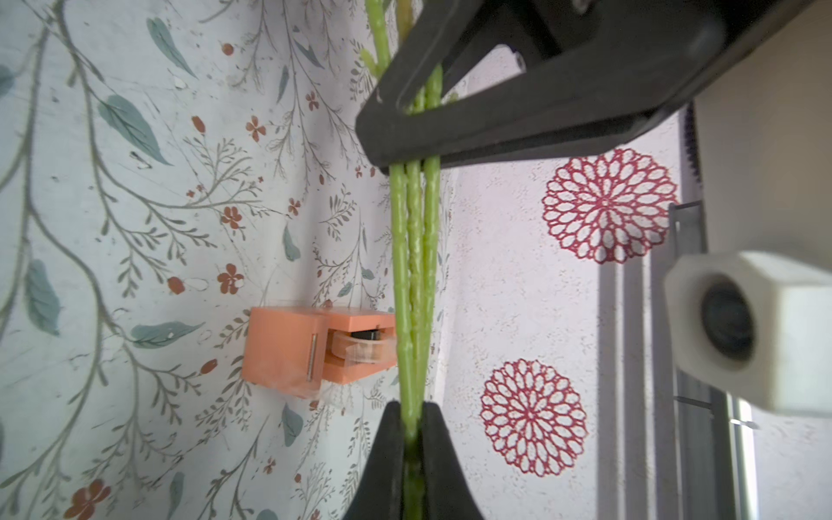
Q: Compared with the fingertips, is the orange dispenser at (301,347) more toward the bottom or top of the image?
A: top
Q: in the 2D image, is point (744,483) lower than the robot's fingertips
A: yes
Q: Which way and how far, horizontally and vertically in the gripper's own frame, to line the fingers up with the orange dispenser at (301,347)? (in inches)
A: left by 2.6 in / down by 1.4 in
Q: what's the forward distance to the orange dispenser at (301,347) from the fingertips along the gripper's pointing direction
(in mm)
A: 68 mm
